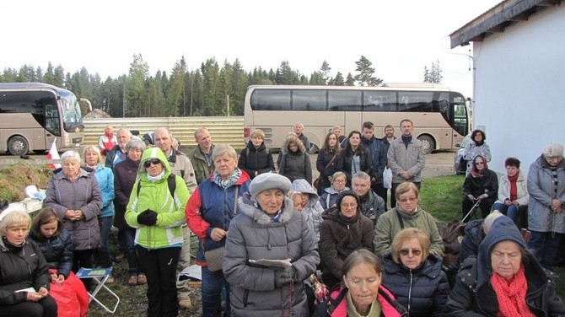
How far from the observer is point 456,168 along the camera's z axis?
566 inches

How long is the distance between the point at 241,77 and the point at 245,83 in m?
1.24

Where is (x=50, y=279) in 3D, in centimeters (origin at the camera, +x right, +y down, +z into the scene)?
(-201, 105, 393)

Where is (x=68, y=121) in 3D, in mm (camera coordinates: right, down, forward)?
(-9619, -1651, 20406)

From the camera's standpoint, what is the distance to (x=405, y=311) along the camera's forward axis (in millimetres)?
2889

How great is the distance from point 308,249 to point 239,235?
519mm

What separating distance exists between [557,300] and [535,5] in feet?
18.3

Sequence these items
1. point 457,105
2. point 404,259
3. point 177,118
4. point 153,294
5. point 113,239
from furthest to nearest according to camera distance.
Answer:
point 177,118
point 457,105
point 113,239
point 153,294
point 404,259

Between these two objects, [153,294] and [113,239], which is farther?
[113,239]

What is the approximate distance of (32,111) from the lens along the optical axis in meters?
19.8

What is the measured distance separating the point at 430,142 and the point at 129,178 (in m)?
18.1

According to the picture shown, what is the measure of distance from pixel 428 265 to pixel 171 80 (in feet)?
249

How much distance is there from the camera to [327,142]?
24.1 feet

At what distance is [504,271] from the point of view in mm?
2965

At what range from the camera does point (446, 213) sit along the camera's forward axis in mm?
8750

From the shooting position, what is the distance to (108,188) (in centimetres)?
548

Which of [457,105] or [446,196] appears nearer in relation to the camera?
[446,196]

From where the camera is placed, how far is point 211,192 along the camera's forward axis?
3805mm

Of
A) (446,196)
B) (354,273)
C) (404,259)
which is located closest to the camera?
(354,273)

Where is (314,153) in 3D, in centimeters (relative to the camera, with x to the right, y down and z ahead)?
(153, -22, 2134)

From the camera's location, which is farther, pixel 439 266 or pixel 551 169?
pixel 551 169

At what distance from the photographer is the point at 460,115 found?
68.4 feet

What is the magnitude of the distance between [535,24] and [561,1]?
1000 mm
